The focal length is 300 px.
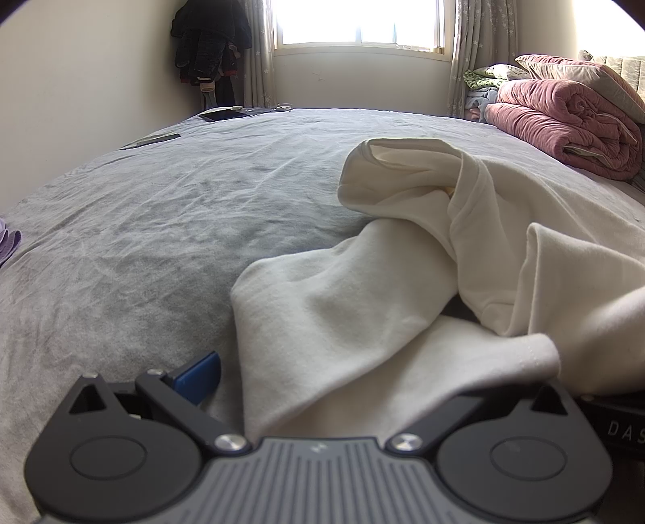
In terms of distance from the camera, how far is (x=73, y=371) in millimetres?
128

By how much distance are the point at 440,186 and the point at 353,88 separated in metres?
2.401

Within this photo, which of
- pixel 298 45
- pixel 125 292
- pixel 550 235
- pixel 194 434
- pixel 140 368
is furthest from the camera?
pixel 298 45

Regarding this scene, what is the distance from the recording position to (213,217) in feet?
0.900

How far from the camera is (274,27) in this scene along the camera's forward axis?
1808 millimetres

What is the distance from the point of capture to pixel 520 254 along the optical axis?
14.2cm

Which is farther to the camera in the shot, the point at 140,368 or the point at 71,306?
the point at 71,306

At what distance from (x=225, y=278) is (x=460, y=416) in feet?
0.544

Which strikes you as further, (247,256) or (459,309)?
(247,256)

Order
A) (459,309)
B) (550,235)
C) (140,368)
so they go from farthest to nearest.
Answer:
(459,309) → (140,368) → (550,235)

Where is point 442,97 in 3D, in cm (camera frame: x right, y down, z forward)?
(98.8, -148.1, 191.6)

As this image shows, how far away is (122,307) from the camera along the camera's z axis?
6.82 inches

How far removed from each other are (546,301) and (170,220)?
317 mm

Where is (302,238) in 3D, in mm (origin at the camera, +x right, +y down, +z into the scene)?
(-12, -35, 235)

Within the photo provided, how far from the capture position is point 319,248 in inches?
8.77

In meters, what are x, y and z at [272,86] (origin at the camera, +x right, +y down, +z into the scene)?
(-0.364, -1.580, 2.027)

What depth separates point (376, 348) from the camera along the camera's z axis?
0.418 ft

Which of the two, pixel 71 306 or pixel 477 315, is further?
pixel 71 306

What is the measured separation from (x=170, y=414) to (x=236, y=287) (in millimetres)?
105

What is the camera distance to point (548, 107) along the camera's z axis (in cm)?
66.1

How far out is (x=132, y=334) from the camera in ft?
0.506

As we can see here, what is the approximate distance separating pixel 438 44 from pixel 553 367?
272.4 centimetres
